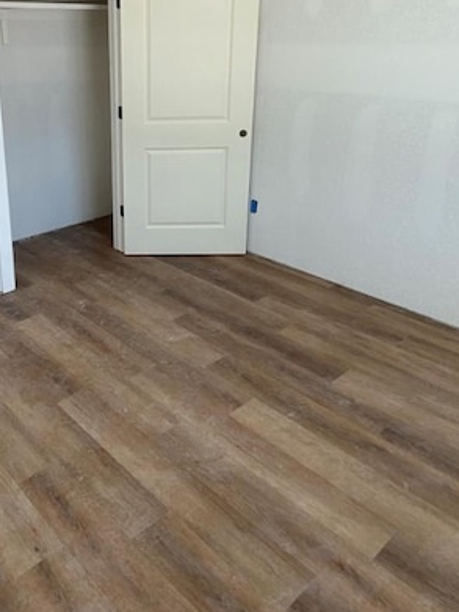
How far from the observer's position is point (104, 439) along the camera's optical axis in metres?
2.29

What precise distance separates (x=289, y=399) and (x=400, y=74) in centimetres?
181

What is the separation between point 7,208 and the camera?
122 inches

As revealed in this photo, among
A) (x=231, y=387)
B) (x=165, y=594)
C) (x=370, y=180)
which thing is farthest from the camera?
(x=370, y=180)

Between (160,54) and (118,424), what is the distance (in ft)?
7.74

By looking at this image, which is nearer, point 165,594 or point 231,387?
point 165,594

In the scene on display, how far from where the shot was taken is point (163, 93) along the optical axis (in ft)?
11.3

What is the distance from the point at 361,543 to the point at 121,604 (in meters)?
0.79

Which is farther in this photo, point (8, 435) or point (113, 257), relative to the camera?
point (113, 257)

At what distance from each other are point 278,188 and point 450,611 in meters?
2.47

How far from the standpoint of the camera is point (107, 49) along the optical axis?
4.10 metres

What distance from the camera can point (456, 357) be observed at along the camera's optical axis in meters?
3.05

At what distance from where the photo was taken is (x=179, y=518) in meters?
2.02

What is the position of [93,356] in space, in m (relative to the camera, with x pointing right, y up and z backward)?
(-0.71, -0.24, -2.78)

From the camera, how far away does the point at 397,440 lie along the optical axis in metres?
2.49

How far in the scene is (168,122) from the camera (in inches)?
140

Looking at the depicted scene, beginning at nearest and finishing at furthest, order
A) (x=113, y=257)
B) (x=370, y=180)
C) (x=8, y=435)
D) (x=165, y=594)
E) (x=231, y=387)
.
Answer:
(x=165, y=594) → (x=8, y=435) → (x=231, y=387) → (x=370, y=180) → (x=113, y=257)

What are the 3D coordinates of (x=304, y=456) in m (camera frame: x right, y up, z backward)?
(0.25, -0.54, -2.35)

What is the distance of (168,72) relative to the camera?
3.39 metres

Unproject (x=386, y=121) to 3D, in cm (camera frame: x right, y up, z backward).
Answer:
(85, 105, -309)

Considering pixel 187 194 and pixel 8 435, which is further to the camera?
pixel 187 194

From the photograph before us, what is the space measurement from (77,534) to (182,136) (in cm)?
257

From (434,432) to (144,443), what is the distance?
46.5 inches
